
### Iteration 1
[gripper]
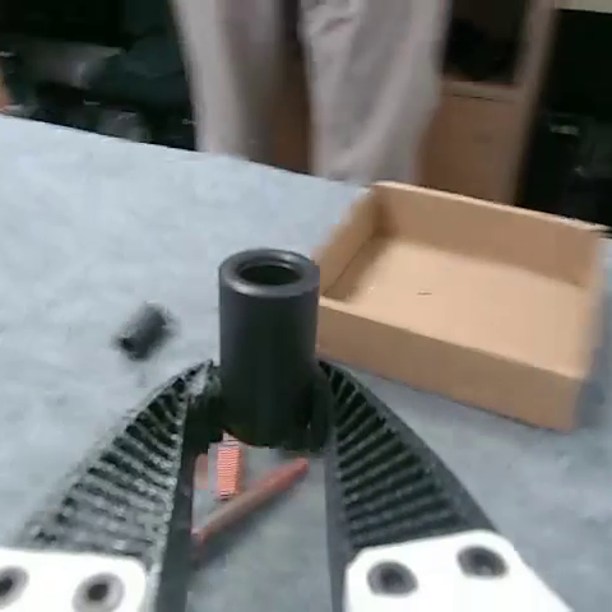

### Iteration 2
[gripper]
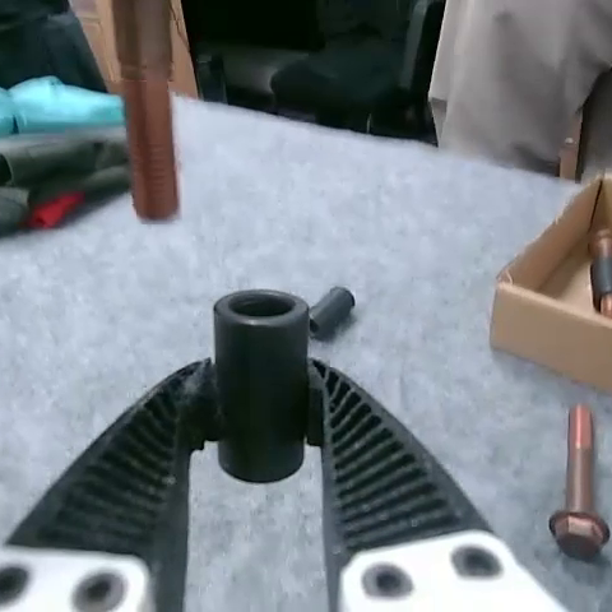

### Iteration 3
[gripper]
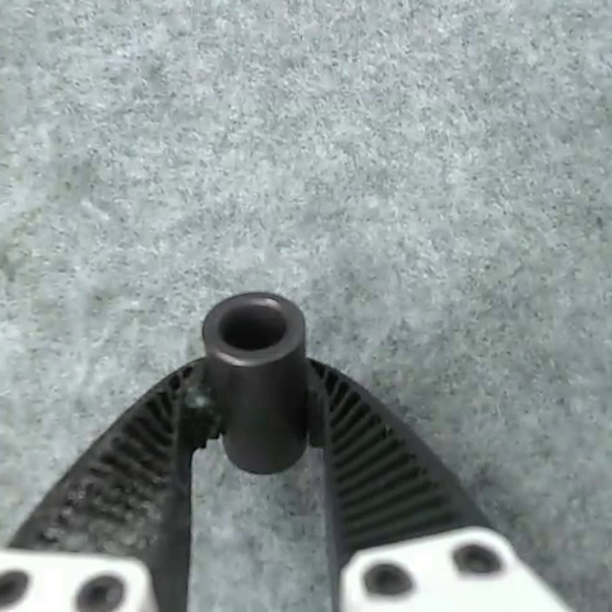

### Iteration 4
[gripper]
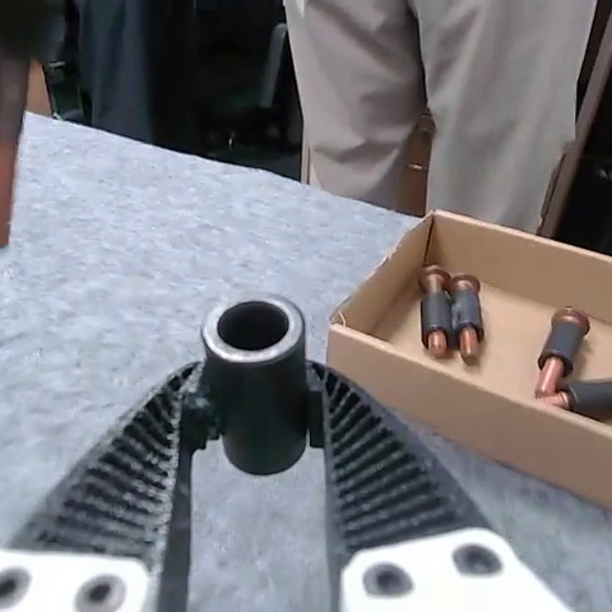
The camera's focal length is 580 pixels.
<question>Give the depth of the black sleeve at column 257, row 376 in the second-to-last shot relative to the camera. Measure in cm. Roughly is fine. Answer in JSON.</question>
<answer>{"estimate_cm": 10}</answer>
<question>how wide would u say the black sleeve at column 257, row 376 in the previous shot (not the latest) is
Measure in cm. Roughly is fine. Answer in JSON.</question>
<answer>{"estimate_cm": 2}</answer>
